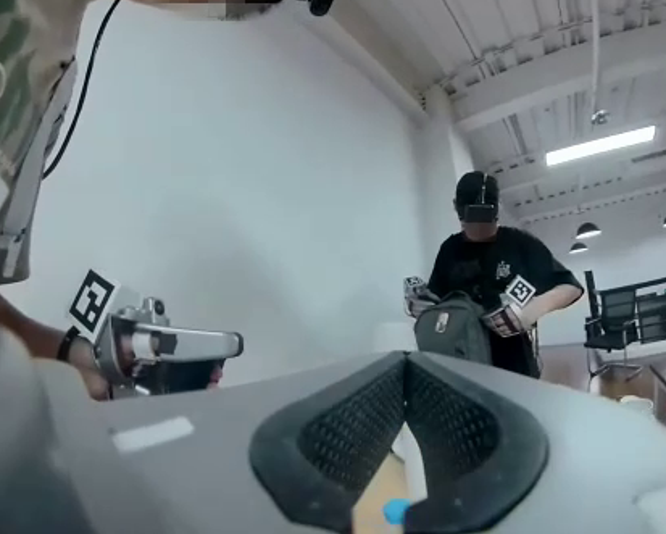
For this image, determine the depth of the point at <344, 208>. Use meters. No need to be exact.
1.07 m, roughly.
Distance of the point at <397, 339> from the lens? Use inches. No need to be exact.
It's roughly 26 in from the lens.
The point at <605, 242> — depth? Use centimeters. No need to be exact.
It's roughly 287 cm from the lens.
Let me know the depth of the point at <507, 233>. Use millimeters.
I'd estimate 791 mm.
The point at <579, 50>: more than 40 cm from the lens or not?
Yes.
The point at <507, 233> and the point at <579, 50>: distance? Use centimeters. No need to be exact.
Roughly 187 cm in a straight line.
